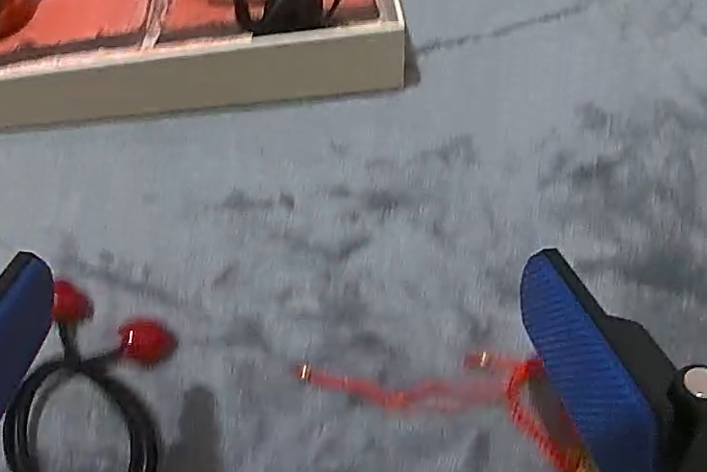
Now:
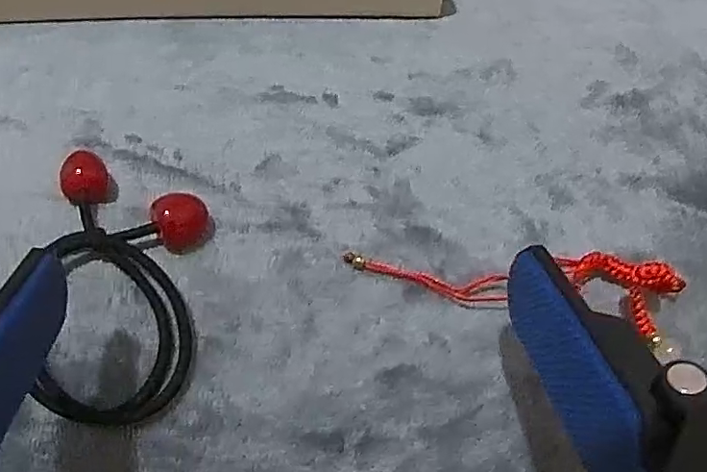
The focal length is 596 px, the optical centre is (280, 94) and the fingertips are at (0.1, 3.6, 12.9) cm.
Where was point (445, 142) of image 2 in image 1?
[397, 239]
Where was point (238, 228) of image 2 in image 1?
[199, 342]
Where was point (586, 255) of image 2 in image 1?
[522, 361]
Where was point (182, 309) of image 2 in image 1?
[149, 421]
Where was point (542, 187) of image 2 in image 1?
[491, 282]
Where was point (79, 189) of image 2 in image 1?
[57, 315]
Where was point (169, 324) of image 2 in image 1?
[139, 435]
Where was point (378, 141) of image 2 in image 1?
[332, 244]
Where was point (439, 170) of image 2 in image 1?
[389, 271]
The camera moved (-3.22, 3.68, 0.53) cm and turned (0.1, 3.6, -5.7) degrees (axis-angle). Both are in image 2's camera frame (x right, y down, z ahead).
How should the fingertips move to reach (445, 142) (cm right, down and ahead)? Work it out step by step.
Same point in image 1: (397, 239)
Lens distortion: small
With the camera's turn undone = (397, 239) rotated by (-0.1, -3.6, 5.7) degrees = (344, 248)
Shift in y = 248 − 142 = 106 px
Pixels from centre = 248 − 94 = 154 px
Depth = (focal length × move down − pixels from centre × move ahead) / shift = (596 × 3.68 − 154 × 0.53) / 106 = (2193.28 − 81.62) / 106 = 2111.66 / 106 = 19.9 cm
Right of the camera ≈ 5.7 cm
Down from the camera ≈ 1.7 cm
Offset = (right, down, depth) − fingertips = (5.7, 1.7, 19.9) − (0.1, 3.6, 12.9) = (5.6, -1.9, 7.0) cm
Between the fingers? no
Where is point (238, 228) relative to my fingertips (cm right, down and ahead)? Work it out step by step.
Same point in image 1: (199, 342)
Lens distortion: too large to triangulate
Depth ≈ 16.8 cm
Right of the camera = (x − centre x) × depth / focal length = (238 − 280) × 16.8 / 596 = -1.2 cm
Down from the camera = (y − centre y) × depth / focal length = (228 − 94) × 16.8 / 596 = 3.8 cm
Offset = (right, down, depth) − fingertips = (-1.2, 3.8, 16.8) − (0.1, 3.6, 12.9) = (-1.3, 0.2, 3.9) cm
Between the fingers? no
